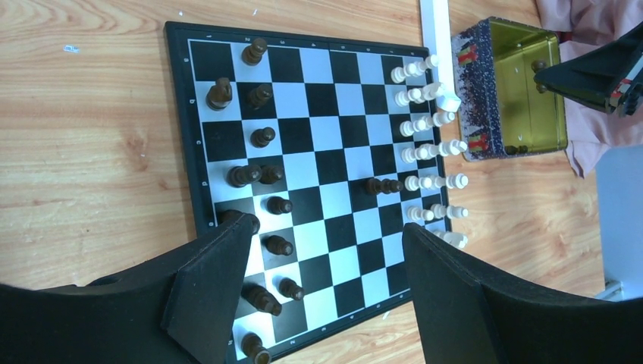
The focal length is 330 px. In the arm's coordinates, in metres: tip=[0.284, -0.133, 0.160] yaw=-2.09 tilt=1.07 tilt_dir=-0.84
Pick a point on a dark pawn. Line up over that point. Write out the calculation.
Dark pawn: pixel (291, 290)
Where the gripper would land: (238, 222)
Error right in the picture ≈ 0.037 m
Error up in the picture ≈ -0.053 m
Picture right, in the arm's axes = (cos(yaw), sin(yaw)) = (cos(-2.09), sin(-2.09)) = (-0.496, -0.868)
Picture up, in the arm's axes = (-sin(yaw), cos(yaw)) = (0.868, -0.496)
Move = error right · picture right + error up · picture up = 0.037 · (-0.496, -0.868) + (-0.053) · (0.868, -0.496) = (-0.064, -0.006) m
New position = tip + move = (0.284, -0.133) + (-0.064, -0.006) = (0.220, -0.139) m
Distance to move = √((-0.064)² + (-0.006)²) = 0.064 m
Lined up before moving (within 0.02 m)? 0.064 ≥ 0.02, so no
